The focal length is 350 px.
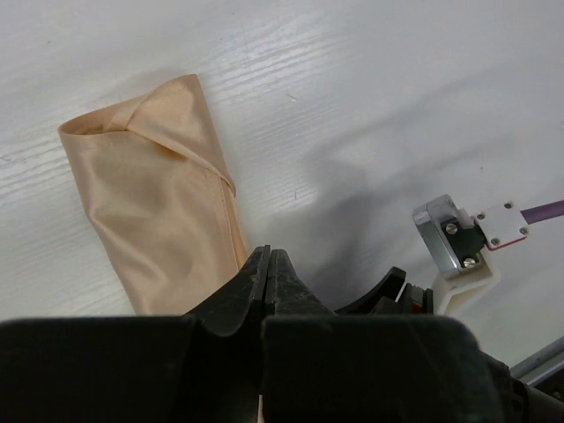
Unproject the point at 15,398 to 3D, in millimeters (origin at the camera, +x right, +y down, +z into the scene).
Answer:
(-23, 16, 29)

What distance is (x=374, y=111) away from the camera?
24.7cm

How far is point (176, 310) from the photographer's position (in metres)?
0.231

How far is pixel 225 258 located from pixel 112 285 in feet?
0.251

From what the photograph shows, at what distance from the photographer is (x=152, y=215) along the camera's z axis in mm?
211

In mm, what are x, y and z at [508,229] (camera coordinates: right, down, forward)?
(110, 6, 167)

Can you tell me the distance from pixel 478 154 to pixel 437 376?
0.301m

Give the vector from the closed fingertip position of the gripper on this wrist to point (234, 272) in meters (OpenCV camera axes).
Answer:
(-0.028, 0.022, 0.083)

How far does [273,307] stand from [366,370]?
0.173 ft

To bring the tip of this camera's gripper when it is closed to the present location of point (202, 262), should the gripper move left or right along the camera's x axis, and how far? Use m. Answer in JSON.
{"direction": "left", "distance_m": 0.048}

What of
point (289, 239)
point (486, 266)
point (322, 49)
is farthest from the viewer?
point (289, 239)

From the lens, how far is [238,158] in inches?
8.96

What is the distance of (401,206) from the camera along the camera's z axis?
0.276 m

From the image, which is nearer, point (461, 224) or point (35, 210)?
point (461, 224)

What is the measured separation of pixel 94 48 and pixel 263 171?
119 millimetres

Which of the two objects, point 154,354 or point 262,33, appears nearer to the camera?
point 154,354

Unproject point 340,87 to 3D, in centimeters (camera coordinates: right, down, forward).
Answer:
(3.8, -8.8, 23.5)

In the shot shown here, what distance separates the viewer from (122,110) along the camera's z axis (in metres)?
0.192

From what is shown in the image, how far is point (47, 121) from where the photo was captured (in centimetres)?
19.1

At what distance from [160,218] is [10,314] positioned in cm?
11.2

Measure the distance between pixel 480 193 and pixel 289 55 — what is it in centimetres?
20.1

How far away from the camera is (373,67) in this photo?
0.237m

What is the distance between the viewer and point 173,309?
0.754 ft

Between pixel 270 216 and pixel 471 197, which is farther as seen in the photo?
pixel 471 197

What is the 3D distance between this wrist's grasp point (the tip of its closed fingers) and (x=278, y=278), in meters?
0.045

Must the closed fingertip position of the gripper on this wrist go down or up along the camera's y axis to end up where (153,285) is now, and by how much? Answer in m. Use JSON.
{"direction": "down", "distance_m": 0.029}

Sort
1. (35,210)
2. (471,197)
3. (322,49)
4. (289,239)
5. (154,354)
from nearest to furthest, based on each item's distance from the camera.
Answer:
(154,354) < (35,210) < (322,49) < (289,239) < (471,197)
